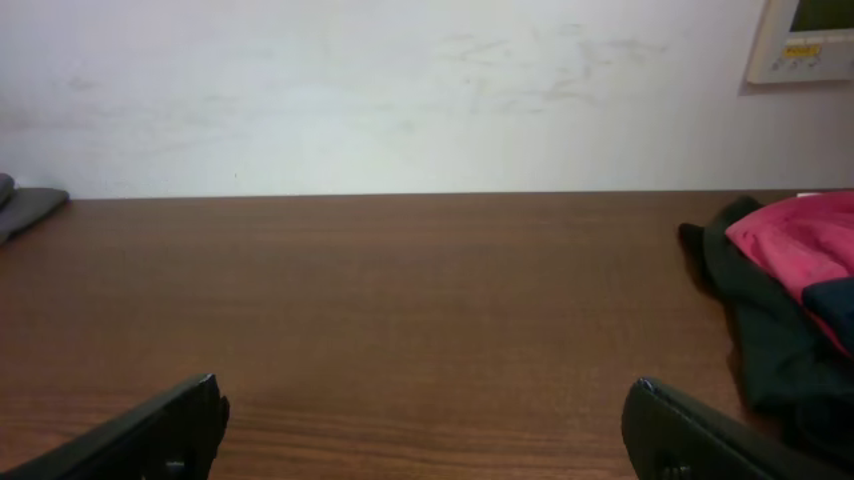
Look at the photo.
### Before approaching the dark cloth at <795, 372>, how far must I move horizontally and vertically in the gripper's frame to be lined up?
25.3 cm right / 13.4 cm down

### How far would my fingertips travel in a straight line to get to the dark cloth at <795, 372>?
Around 32.7 cm

